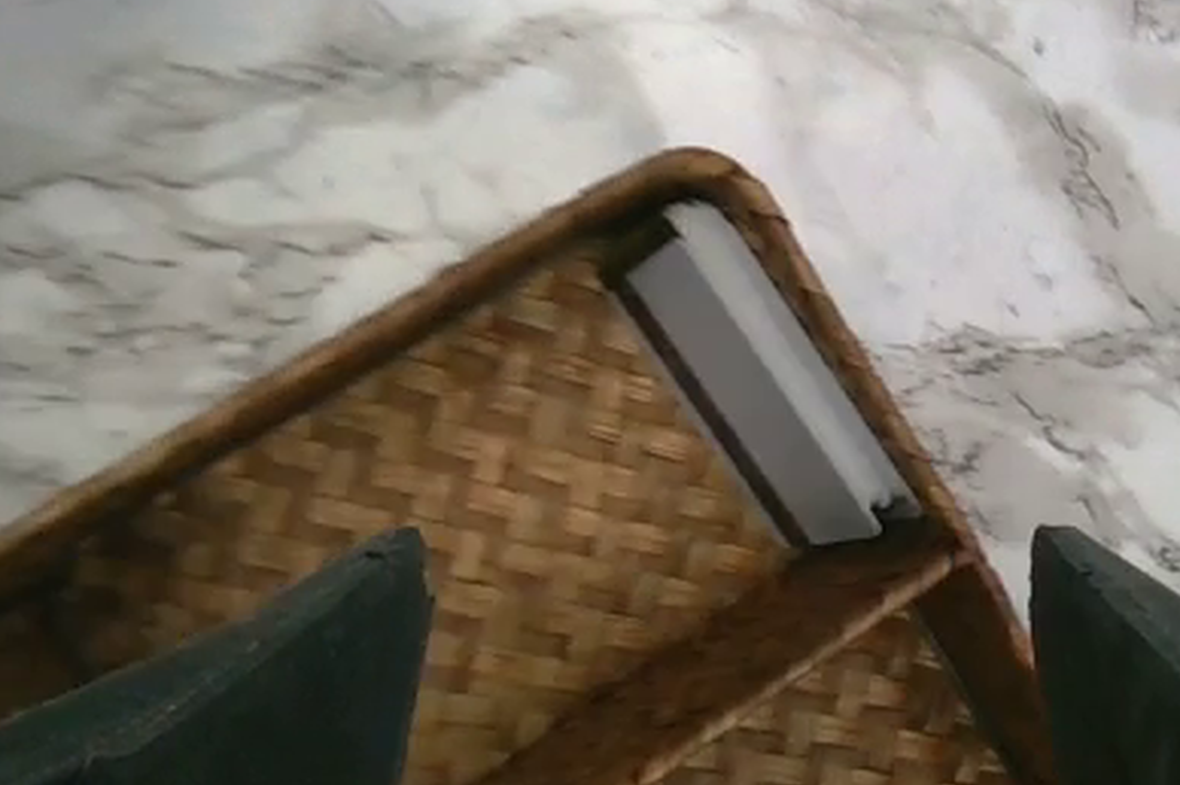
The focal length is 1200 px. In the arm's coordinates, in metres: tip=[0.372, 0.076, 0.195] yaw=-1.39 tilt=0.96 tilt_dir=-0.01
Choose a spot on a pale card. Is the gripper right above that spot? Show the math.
Pale card: at (764, 375)
Going straight down, the gripper lands at: (574, 516)
Offset right in the image ≈ 0.039 m
Offset up in the image ≈ 0.035 m
Image right, in the arm's axes = (cos(yaw), sin(yaw)) = (cos(-1.39), sin(-1.39)) = (0.180, -0.984)
Image up, in the arm's axes = (-sin(yaw), cos(yaw)) = (0.984, 0.180)
Move = offset right × image right + offset up × image up = 0.039 × (0.180, -0.984) + 0.035 × (0.984, 0.180) = (0.041, -0.032) m
New position = tip + move = (0.372, 0.076) + (0.041, -0.032) = (0.413, 0.044) m
Distance to move = √(0.041² + (-0.032)²) = 0.052 m
Lined up (within 0.02 m)? 0.052 ≥ 0.02, so no
